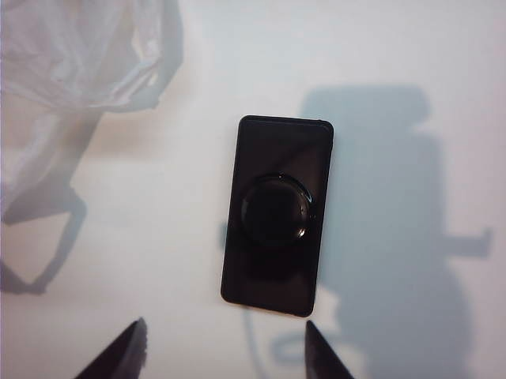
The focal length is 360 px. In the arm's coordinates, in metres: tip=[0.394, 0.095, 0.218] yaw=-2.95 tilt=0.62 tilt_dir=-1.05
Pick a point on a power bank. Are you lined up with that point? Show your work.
Power bank: at (277, 214)
Where the gripper would land, going straight down: (298, 248)
Gap right in the picture ≈ -0.015 m
Gap up in the picture ≈ 0.023 m
Picture right, in the arm's axes = (cos(yaw), sin(yaw)) = (cos(-2.95), sin(-2.95)) = (-0.982, -0.190)
Picture up, in the arm's axes = (-sin(yaw), cos(yaw)) = (0.190, -0.982)
Move = gap right × picture right + gap up × picture up = -0.015 × (-0.982, -0.190) + 0.023 × (0.190, -0.982) = (0.019, -0.020) m
New position = tip + move = (0.394, 0.095) + (0.019, -0.020) = (0.413, 0.075) m
Distance to move = √(0.019² + (-0.020)²) = 0.028 m
Lined up (within 0.02 m)? 0.028 ≥ 0.02, so no
